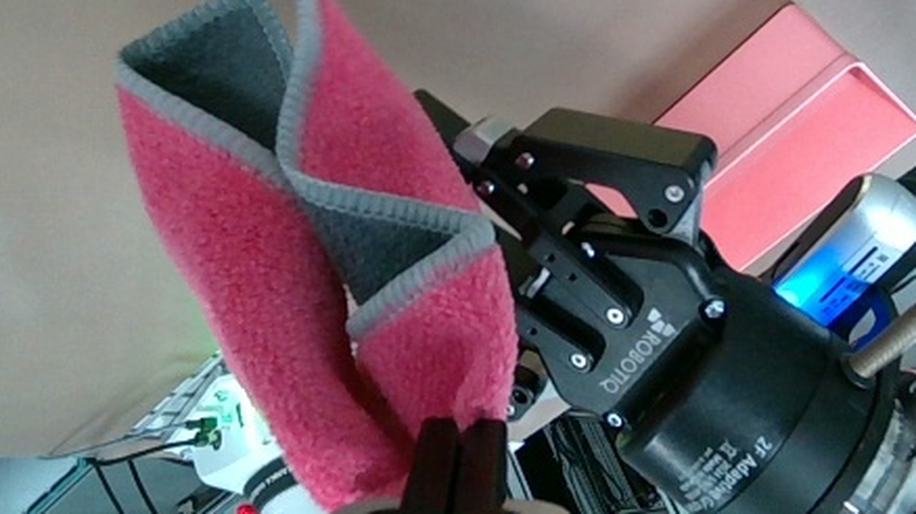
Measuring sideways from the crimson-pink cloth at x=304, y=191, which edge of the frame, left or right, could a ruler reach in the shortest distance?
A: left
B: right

A: left

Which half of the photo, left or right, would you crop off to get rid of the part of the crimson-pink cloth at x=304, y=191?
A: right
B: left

B: left

